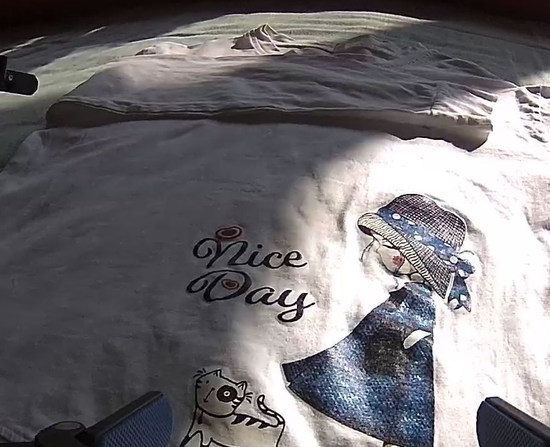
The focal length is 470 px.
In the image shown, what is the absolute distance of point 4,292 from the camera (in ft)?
0.837

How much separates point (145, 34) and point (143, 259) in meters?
0.473

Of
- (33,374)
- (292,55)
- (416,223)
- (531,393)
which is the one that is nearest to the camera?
(531,393)

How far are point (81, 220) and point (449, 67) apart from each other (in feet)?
1.206

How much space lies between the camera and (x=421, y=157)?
12.41 inches

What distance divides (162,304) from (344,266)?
9.7cm

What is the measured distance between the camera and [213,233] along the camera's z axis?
27.1 cm

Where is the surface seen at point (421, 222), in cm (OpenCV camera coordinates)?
(8.5, -0.1, 26.8)

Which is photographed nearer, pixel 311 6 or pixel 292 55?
pixel 292 55

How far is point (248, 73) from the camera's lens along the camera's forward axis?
0.435m

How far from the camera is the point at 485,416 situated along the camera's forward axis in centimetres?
11.1

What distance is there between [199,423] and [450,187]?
20.8 cm

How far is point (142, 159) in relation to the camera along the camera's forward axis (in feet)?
1.108

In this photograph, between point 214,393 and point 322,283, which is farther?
point 322,283

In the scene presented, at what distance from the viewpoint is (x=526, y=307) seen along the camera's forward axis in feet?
0.717

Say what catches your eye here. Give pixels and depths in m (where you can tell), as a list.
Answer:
- long band (278, 98)
- white T-shirt (100, 259): 0.265 m

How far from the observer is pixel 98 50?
1.943 ft

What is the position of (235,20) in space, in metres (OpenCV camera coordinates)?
(-0.059, -0.278, 0.608)
